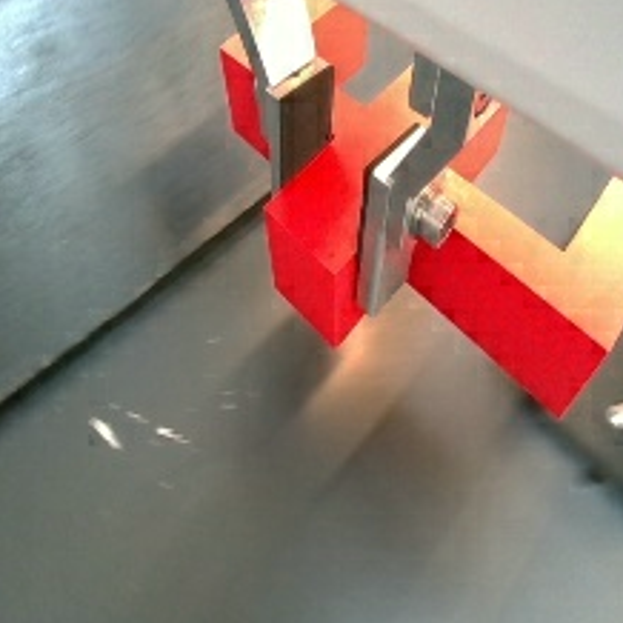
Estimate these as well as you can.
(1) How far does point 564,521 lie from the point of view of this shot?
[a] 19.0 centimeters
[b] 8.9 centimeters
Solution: [a] 19.0 centimeters
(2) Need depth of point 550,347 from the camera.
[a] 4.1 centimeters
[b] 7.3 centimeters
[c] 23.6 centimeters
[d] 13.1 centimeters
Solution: [d] 13.1 centimeters
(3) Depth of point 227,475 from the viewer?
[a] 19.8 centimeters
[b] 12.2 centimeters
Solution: [a] 19.8 centimeters
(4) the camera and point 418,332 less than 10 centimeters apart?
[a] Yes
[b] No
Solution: [b] No
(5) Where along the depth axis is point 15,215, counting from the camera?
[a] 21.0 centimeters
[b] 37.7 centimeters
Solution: [a] 21.0 centimeters
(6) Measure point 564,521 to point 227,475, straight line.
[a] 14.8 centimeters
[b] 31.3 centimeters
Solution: [a] 14.8 centimeters
